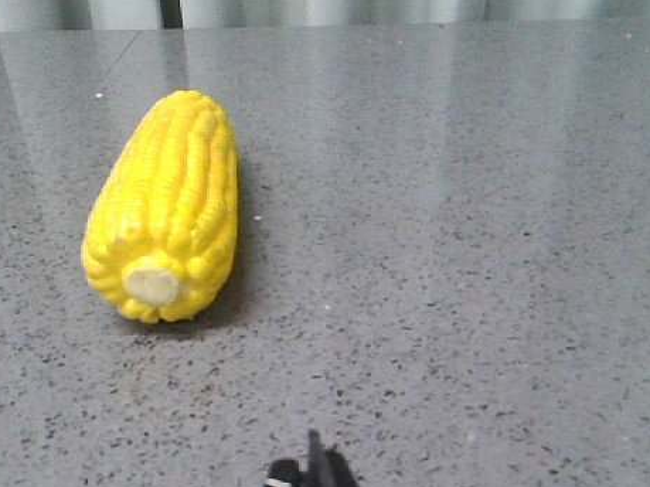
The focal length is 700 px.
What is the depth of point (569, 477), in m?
0.18
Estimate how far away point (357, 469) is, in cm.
18.9
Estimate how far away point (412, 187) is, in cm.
34.1
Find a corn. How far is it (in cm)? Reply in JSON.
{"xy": [166, 205], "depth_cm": 22.6}
